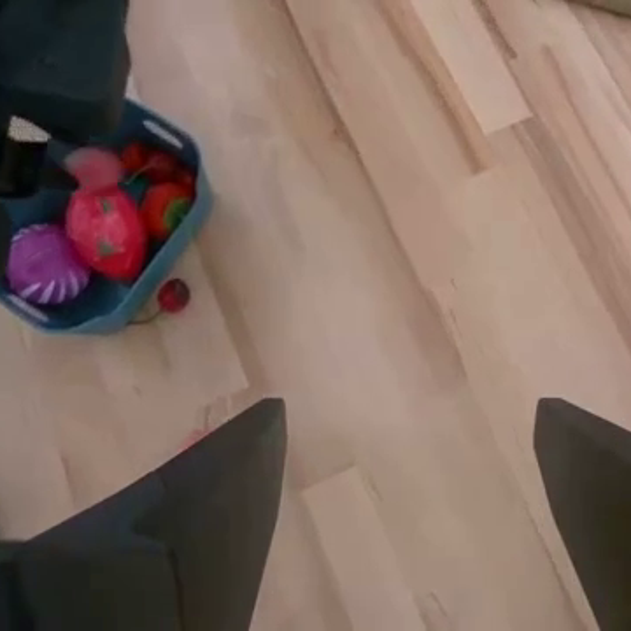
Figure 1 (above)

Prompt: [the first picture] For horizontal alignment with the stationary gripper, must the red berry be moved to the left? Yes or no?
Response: no

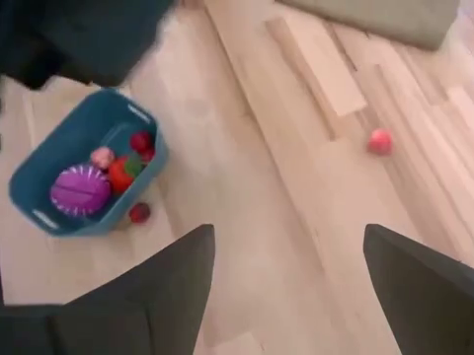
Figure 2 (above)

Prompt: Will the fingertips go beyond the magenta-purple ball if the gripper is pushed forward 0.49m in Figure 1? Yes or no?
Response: yes

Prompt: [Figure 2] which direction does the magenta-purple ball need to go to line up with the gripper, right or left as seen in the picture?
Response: right

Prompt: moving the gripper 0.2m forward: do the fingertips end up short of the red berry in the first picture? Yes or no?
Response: yes

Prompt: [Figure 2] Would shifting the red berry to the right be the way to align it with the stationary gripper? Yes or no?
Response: yes

